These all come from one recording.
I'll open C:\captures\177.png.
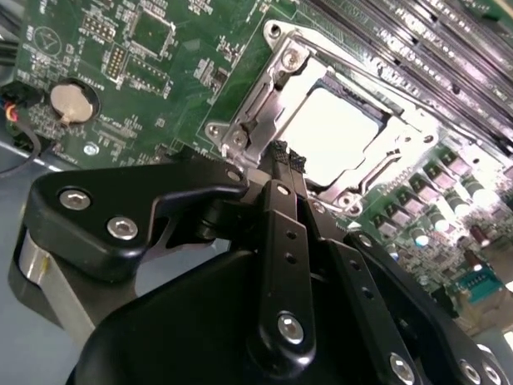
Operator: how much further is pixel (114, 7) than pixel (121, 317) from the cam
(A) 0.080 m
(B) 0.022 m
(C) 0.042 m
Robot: A
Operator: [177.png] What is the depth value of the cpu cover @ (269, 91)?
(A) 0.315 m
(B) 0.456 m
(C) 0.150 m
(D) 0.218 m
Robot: C
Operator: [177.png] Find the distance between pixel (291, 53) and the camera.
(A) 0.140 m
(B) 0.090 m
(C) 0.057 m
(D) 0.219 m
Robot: A
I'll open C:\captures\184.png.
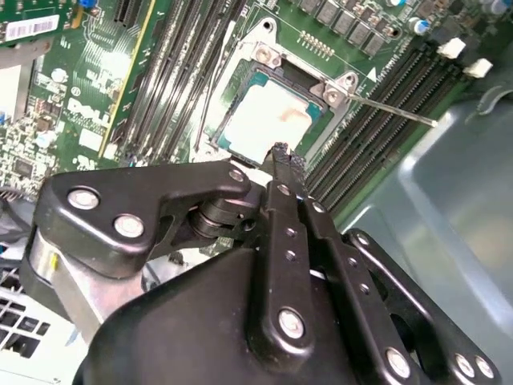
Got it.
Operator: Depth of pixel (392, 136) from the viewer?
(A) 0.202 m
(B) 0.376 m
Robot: A
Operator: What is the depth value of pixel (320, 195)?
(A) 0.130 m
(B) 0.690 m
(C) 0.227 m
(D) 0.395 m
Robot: C
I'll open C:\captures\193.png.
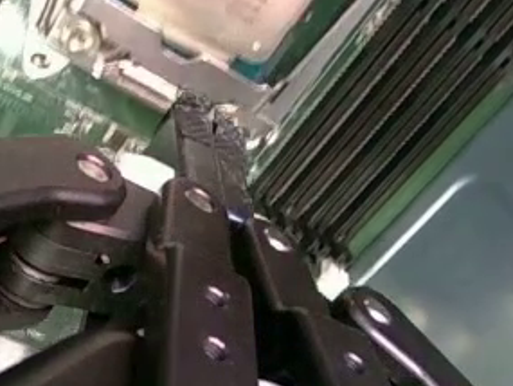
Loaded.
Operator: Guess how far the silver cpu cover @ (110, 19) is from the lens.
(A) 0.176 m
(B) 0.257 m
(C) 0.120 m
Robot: A
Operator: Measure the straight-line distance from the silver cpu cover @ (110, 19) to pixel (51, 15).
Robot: 0.015 m.
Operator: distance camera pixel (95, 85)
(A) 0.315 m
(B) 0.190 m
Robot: B
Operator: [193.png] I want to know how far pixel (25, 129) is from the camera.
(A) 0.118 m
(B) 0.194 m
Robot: B
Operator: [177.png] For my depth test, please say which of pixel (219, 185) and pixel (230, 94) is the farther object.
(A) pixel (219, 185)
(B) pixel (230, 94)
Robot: B
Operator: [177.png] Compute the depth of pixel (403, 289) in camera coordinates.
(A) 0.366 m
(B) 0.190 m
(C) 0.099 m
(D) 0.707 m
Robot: C
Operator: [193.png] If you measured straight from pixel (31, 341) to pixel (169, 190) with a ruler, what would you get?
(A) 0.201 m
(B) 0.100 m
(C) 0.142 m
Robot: C
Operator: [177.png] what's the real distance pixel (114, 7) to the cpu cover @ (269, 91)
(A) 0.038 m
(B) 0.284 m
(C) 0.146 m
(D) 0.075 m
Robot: D
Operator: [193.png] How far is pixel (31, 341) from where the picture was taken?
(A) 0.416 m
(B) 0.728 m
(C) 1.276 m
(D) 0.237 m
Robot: D
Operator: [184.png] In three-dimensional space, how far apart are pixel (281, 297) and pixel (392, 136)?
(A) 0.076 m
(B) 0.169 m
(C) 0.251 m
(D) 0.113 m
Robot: B
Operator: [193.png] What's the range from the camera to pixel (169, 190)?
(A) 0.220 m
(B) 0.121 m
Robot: B
